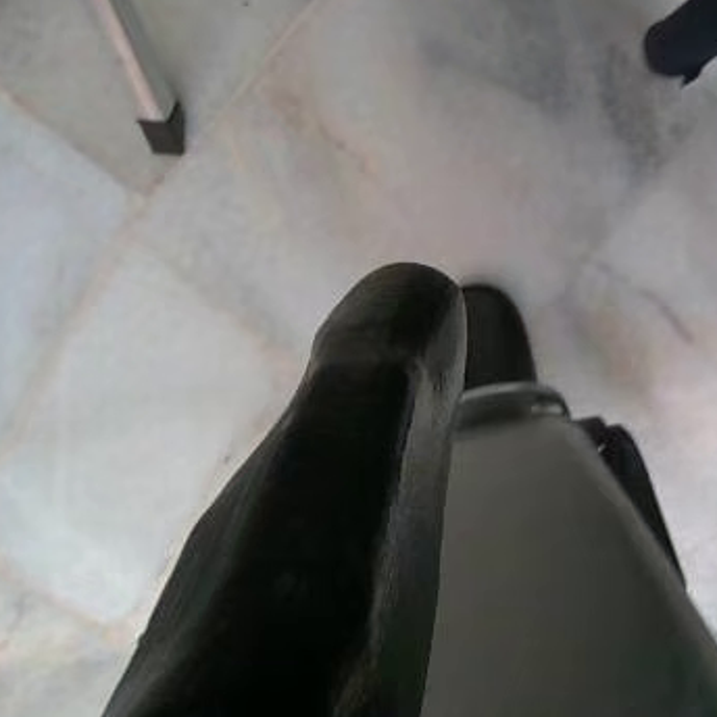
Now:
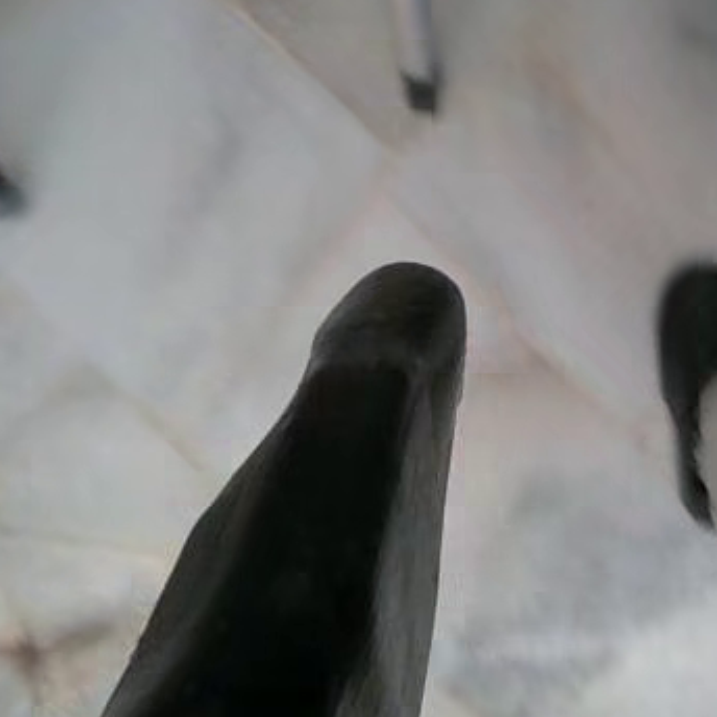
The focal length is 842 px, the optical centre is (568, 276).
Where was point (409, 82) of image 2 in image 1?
[144, 123]
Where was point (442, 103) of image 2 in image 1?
[189, 142]
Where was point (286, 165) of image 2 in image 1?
[26, 220]
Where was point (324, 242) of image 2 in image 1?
[78, 297]
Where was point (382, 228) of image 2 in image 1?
[139, 276]
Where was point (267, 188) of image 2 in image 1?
[8, 246]
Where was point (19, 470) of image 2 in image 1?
out of view
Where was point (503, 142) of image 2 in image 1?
[257, 178]
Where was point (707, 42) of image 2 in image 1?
[456, 60]
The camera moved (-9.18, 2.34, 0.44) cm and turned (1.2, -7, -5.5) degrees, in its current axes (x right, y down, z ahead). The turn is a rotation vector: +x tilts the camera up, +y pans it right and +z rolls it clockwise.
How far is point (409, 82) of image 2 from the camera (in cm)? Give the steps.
In image 1: (144, 123)
Lens distortion: small
Corrected for the turn = (144, 123) rotated by (-1.2, 7, 5.5) degrees = (282, 115)
Disparity in x = 282 − 409 = -127 px
Pixels from centre = 282 − 568 = -286 px
Depth = (focal length × move right − pixels from centre × move ahead) ÷ disparity = (842 × (-9.18) − (-286) × 0.44) ÷ (-127) = (-7729.56 − (-125.84)) ÷ (-127) = -7603.72 ÷ (-127) = 59.9 cm
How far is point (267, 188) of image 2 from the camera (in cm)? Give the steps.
In image 1: (8, 246)
Lens distortion: too large to triangulate
Estimated depth ≈ 62.0 cm
